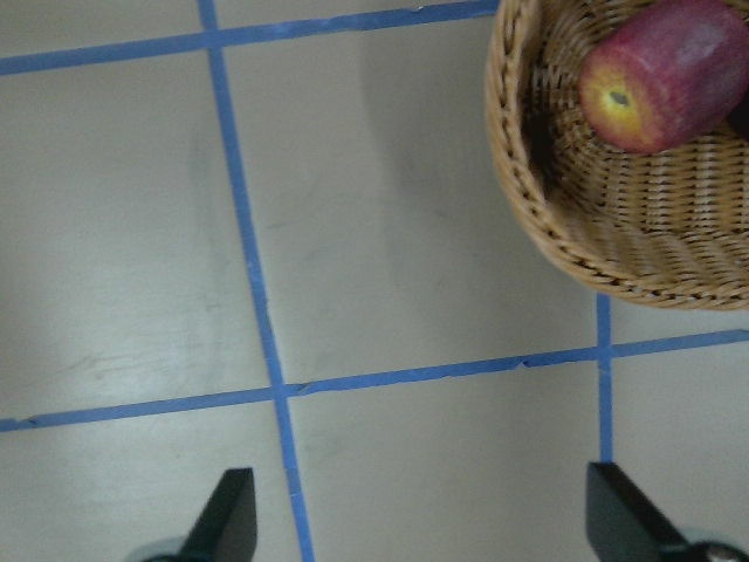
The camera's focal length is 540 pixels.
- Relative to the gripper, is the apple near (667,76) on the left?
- no
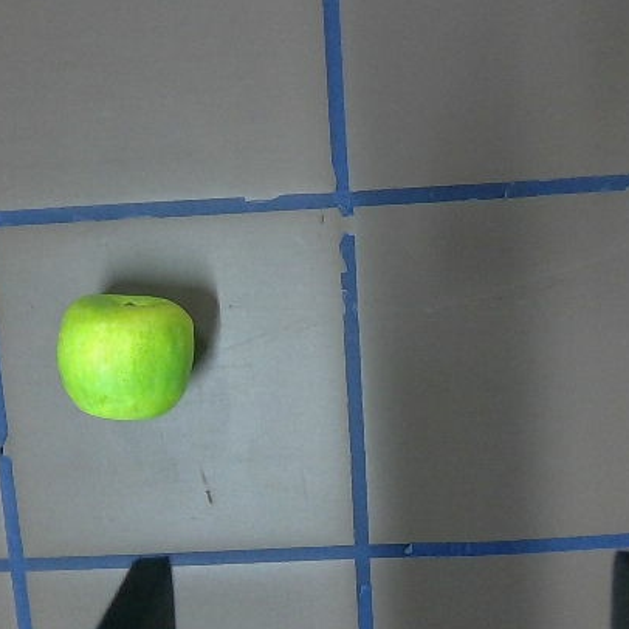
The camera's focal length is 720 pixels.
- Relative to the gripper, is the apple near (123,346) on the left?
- yes
